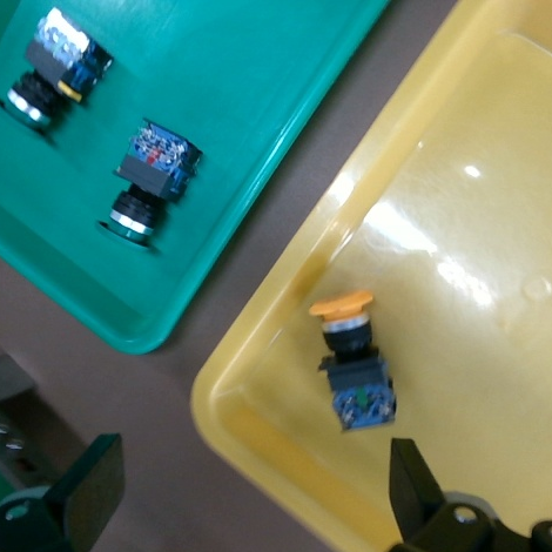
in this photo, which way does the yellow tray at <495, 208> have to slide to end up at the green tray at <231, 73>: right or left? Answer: left
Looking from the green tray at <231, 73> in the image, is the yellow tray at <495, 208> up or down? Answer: down
